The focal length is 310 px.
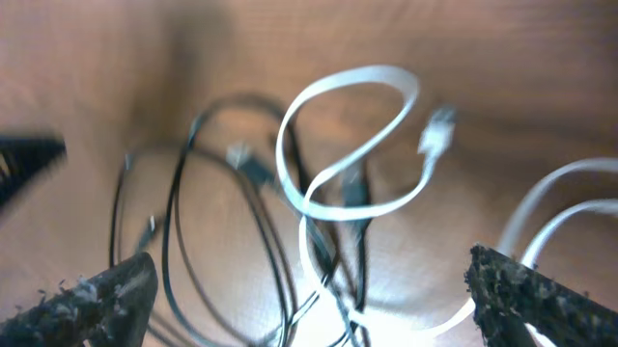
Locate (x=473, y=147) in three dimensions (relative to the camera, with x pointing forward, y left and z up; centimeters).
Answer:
(17.5, -9.4, 1.4)

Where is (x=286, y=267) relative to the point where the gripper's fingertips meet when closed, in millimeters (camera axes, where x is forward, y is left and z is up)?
(117, 13, -30)

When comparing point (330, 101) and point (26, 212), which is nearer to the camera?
point (330, 101)

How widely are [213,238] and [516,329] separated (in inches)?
7.94

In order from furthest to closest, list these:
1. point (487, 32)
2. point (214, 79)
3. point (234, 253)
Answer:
point (214, 79) > point (234, 253) > point (487, 32)

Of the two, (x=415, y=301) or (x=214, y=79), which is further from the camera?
(x=214, y=79)

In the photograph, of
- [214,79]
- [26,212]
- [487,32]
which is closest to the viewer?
[487,32]

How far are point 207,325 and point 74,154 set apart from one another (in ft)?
0.76

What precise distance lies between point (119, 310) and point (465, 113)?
0.18m

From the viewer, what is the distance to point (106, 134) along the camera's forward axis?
0.31 m

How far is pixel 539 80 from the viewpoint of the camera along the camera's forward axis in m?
0.17

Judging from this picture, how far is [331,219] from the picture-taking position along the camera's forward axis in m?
0.20

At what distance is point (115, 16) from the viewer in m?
0.33

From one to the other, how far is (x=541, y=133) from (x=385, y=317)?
13.2cm

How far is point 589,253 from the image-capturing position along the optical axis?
15.0 centimetres

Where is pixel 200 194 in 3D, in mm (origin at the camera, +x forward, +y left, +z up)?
(249, 84, -18)

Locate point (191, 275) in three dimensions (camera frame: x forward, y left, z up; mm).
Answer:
(242, 89, -80)

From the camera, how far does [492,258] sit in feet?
0.27

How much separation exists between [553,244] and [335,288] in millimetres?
119

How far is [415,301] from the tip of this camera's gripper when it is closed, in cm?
11.0

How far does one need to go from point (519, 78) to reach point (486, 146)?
0.04 meters

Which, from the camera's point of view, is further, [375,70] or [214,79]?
[214,79]

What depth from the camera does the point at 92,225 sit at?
0.30 meters

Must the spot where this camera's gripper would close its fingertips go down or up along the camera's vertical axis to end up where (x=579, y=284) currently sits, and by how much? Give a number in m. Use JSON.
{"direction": "down", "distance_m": 0.020}

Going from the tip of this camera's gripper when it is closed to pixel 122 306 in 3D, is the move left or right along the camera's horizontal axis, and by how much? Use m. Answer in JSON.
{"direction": "left", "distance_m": 0.045}

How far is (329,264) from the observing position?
0.20m

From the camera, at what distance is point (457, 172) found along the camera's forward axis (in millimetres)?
177
